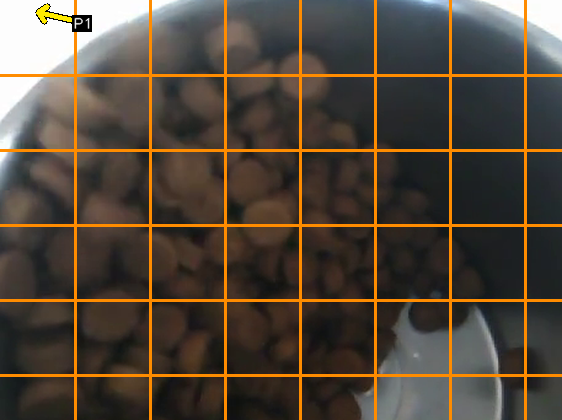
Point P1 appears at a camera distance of 36 cm.
